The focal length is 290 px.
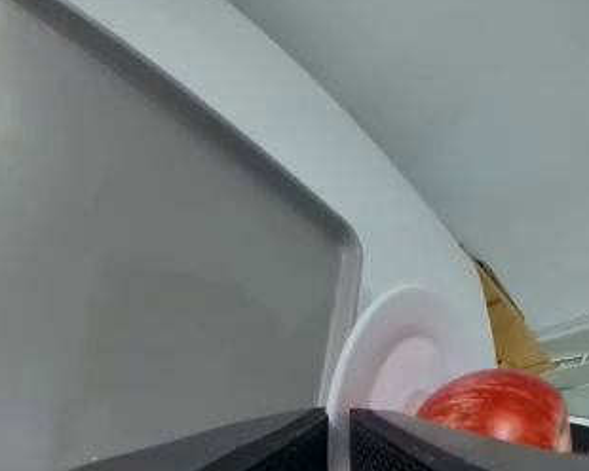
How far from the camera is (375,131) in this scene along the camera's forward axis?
57.0 centimetres

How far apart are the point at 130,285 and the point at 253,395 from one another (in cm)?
8.3

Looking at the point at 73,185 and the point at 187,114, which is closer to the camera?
the point at 73,185

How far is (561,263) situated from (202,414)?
1.140 m

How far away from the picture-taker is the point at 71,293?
0.108 m

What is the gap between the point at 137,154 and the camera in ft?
0.523

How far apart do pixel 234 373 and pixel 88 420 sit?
71 millimetres

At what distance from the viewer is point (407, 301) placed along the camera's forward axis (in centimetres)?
13.4

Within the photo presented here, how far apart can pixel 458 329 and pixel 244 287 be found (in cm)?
12.9

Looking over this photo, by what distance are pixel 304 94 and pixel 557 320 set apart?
153.4 centimetres

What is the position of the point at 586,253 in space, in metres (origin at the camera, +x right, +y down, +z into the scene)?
(0.975, 0.028, 0.681)

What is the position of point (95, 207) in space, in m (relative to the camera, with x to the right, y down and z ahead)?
(-0.099, -0.016, 0.132)

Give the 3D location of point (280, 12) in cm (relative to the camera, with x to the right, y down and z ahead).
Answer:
(-3.3, -38.3, 44.0)

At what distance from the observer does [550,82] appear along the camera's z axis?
399 millimetres

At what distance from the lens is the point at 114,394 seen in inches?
3.94

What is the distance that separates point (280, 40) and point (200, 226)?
0.463 m

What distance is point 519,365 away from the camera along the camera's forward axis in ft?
4.643

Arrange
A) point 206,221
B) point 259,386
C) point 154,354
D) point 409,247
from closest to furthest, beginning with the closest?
point 154,354
point 259,386
point 206,221
point 409,247

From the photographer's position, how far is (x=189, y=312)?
0.454 ft

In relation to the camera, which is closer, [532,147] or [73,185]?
[73,185]

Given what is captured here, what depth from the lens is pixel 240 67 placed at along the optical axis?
299 millimetres

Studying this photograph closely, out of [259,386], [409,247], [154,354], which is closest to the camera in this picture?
[154,354]

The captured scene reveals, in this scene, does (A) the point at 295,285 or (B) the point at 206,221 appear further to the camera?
(A) the point at 295,285
